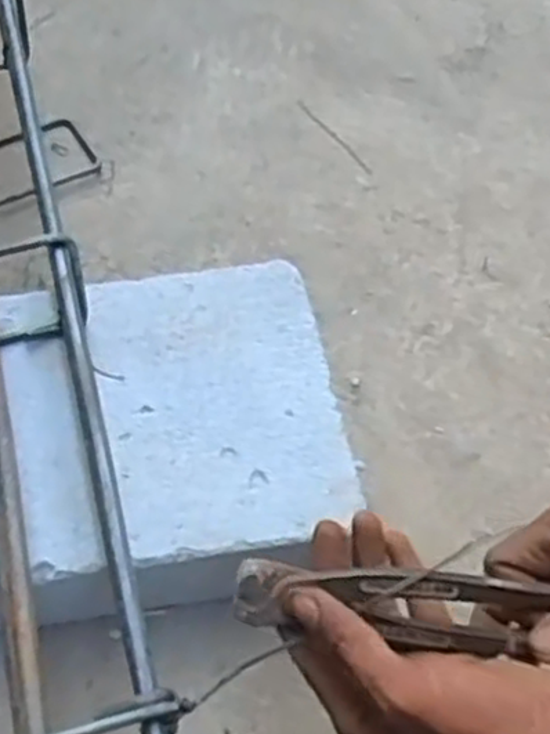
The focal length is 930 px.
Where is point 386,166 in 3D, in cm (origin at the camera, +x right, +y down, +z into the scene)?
(8.7, -15.9, 77.1)

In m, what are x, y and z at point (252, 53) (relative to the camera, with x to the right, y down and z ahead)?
(-0.022, -0.268, 0.823)

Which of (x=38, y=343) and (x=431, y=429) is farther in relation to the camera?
(x=431, y=429)

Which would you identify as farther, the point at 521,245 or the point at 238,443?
the point at 521,245

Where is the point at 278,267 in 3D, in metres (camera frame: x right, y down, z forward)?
(0.001, -0.063, 0.610)

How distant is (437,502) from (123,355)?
0.224 meters

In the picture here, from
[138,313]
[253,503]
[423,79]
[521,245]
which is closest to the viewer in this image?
[253,503]

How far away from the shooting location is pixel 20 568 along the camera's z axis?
42.8 centimetres

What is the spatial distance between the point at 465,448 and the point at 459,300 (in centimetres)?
12.5

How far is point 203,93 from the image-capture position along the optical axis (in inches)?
31.24

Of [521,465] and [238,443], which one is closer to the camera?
[238,443]

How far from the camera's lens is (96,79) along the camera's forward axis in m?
0.792

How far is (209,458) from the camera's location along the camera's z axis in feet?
1.742

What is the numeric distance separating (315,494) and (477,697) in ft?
0.611

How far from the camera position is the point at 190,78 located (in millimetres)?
804

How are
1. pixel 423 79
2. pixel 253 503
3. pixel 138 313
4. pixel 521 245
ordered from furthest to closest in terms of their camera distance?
pixel 423 79, pixel 521 245, pixel 138 313, pixel 253 503

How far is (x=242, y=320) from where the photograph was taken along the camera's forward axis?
0.586m

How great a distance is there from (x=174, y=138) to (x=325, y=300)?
198 millimetres

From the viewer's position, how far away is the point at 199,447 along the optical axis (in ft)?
1.752

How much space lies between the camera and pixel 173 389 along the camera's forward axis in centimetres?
55.4

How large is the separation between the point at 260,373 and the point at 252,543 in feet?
0.360

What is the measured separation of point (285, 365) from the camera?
0.570 m

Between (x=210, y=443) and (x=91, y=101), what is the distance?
373 millimetres
